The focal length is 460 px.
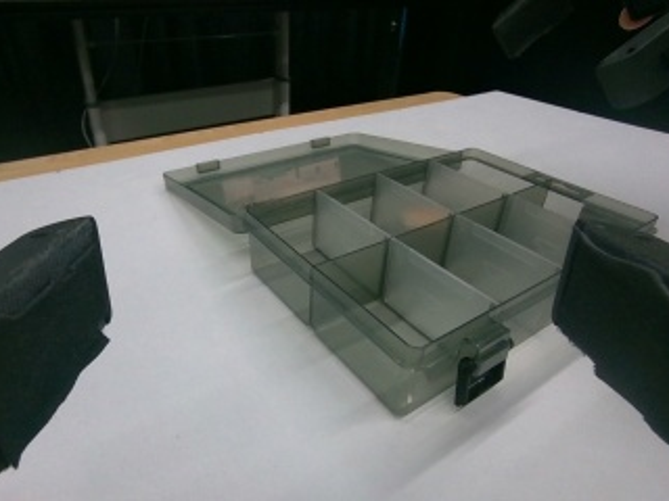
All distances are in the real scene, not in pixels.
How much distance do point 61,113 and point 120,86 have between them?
7.62 inches

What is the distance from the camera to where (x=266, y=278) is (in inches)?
10.02

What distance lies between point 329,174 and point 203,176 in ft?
0.340

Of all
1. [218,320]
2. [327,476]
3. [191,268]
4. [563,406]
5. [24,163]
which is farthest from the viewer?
[24,163]

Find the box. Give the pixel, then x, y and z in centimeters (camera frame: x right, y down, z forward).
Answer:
(400, 272), at (3.2, 1.1, 22.9)

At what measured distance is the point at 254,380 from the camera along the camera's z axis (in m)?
0.199

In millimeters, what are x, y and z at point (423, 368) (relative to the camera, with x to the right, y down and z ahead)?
(32, 43, 168)

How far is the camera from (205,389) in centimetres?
19.2

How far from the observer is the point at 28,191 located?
1.102 ft

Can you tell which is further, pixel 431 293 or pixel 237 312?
pixel 237 312

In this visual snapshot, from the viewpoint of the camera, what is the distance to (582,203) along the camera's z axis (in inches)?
11.51

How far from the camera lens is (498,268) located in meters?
0.240

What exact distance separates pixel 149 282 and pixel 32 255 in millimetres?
202

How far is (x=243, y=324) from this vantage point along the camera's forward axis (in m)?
0.228

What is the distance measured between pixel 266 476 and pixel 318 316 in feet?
0.250

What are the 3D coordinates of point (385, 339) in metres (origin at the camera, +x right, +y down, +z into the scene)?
(0.019, 0.033, 0.170)

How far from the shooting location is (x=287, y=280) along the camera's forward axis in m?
0.233

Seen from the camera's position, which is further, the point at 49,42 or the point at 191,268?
the point at 49,42
